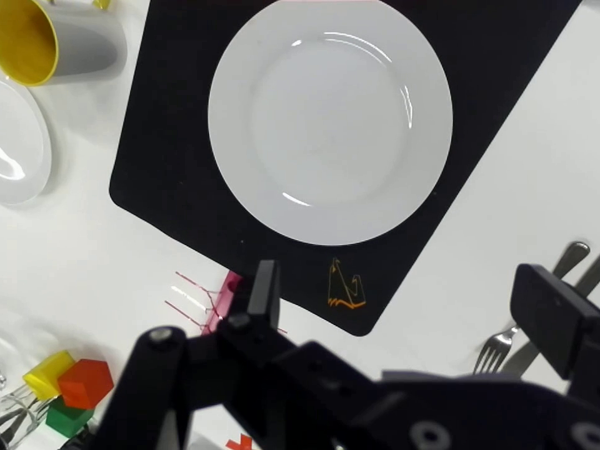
camera-to-spot at pixel 502,276 distance:
0.44 m
the plate at 329,118 camera depth:
0.42 m
z offset the spot at pixel 59,95 from the spot at pixel 509,247:
0.10 m
camera-to-spot at pixel 175,97 distance:
0.48 m
